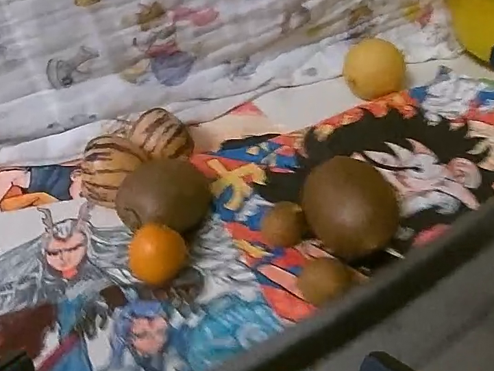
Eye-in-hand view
What's the distance to the yellow fruit located at (373, 61) from the camera position? (in metres)

0.408 metres

Not the length, the width: how wide is the small orange located at (156, 249)? (in metres)

0.034 metres

Kindly provide the distance between the yellow fruit located at (373, 61) and the small orange located at (156, 249). (in metres)

0.265 metres

Depth reading at the small orange located at (156, 249)? (in metres)

0.291 metres

